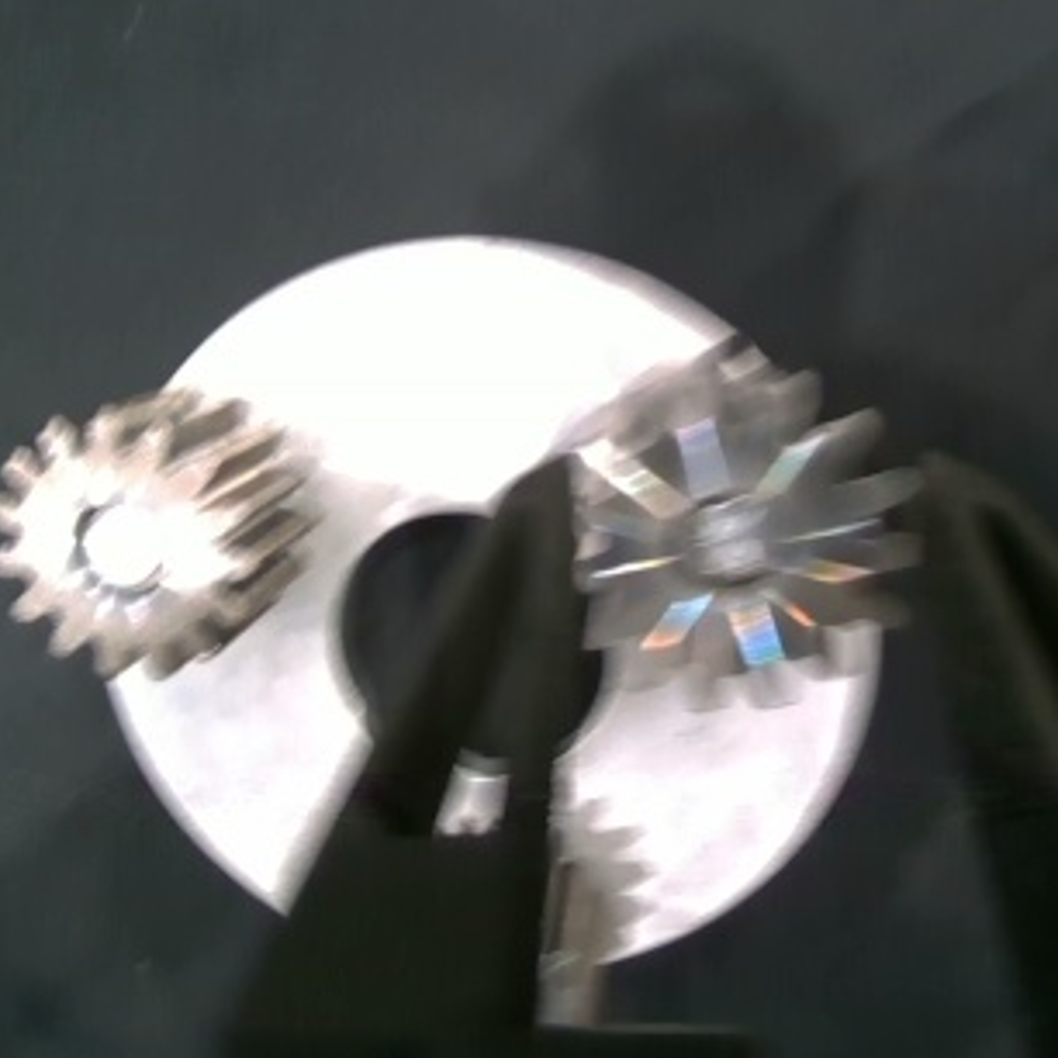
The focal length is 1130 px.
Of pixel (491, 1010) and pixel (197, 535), pixel (197, 535) is lower.
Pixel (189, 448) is 2.0cm above the tabletop.
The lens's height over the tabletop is 18.8cm.
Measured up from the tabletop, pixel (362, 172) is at 0.0cm.
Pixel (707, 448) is 6.0cm above the tabletop.
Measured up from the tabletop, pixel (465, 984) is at 13.0cm.
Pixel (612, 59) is 0.0cm above the tabletop.
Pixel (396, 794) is 11.6cm above the tabletop.
